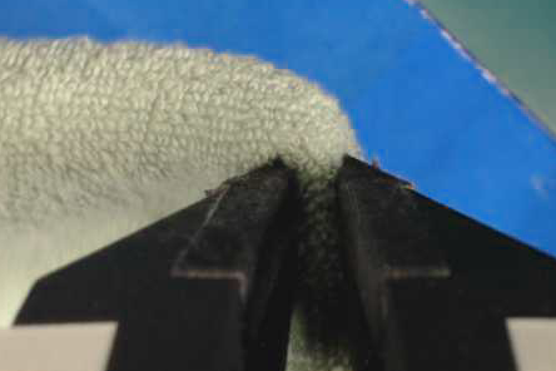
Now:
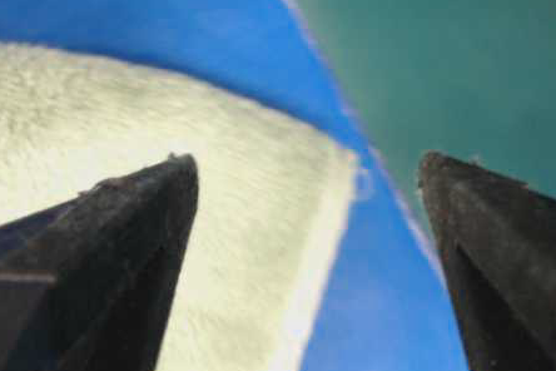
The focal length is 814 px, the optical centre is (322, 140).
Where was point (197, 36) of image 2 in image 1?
out of view
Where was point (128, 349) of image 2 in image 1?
on the gripper
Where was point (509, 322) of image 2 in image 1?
on the gripper
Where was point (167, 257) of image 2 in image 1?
on the gripper
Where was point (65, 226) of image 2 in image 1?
on the gripper
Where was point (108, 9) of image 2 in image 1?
out of view
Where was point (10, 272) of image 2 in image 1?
on the gripper
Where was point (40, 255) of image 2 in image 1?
on the gripper
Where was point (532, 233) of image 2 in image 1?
on the gripper
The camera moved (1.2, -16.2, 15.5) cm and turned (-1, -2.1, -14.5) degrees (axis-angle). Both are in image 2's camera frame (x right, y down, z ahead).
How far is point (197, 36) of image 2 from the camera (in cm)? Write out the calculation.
Same point in image 1: out of view, so can't triangulate
Depth ≈ 27.3 cm
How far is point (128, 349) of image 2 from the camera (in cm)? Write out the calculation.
Same point in image 1: it moves with the camera, so can't triangulate
Depth ≈ 12.2 cm
